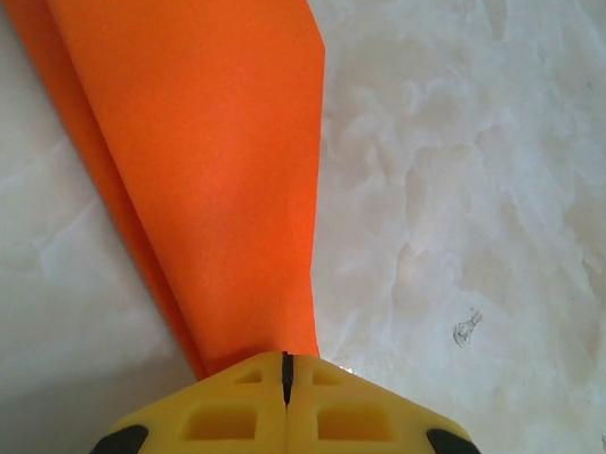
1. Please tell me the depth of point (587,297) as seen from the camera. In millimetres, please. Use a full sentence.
Point (587,297) sits 168 mm from the camera.
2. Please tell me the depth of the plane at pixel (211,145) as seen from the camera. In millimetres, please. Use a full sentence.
The plane at pixel (211,145) sits 95 mm from the camera.
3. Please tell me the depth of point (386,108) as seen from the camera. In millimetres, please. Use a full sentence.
Point (386,108) sits 138 mm from the camera.
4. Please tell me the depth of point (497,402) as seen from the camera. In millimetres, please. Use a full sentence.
Point (497,402) sits 132 mm from the camera.
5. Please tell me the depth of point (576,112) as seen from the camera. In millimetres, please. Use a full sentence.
Point (576,112) sits 199 mm from the camera.
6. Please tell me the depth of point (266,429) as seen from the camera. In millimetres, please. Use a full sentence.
Point (266,429) sits 64 mm from the camera.
